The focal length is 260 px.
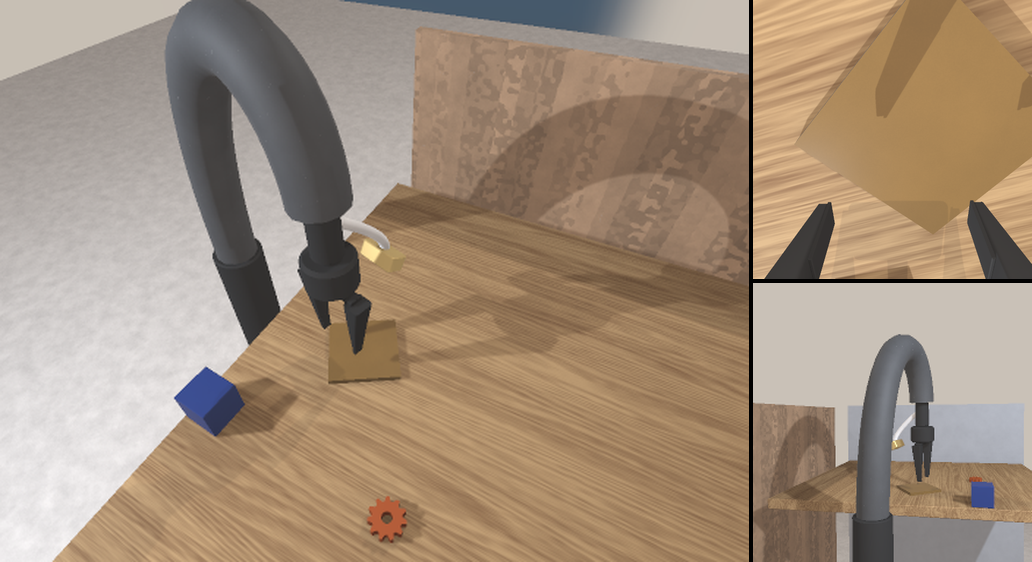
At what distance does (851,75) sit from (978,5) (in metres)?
0.07

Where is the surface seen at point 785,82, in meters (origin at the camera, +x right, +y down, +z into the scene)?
(-0.055, -0.029, 0.131)

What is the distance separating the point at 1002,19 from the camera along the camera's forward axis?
119mm

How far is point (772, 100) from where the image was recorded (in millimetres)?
136

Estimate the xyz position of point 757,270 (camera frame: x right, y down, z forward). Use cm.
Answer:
(-10.4, 10.1, 19.8)

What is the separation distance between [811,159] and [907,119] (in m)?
0.06

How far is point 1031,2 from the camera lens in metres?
0.12

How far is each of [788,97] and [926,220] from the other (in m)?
0.11

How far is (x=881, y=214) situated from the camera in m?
0.17

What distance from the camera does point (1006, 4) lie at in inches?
4.58

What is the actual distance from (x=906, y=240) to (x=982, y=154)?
0.282 feet

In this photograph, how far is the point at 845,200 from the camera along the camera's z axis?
16.7cm

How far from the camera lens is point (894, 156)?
142 millimetres

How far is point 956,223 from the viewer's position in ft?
0.58

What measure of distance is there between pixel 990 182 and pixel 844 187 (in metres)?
0.09

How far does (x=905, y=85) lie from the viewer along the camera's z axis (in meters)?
0.12

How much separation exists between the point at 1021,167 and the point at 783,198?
0.494 feet

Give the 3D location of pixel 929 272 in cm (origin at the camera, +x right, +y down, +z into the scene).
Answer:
(2.9, 10.3, 20.0)
